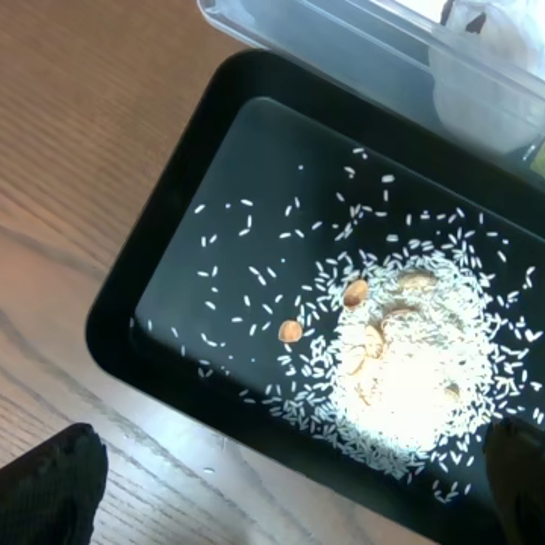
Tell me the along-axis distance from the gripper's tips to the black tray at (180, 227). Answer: roughly 20.1 cm
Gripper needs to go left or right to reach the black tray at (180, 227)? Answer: left
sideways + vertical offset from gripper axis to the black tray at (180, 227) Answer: left by 6.4 cm / down by 3.1 cm
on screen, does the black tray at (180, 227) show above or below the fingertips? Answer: above
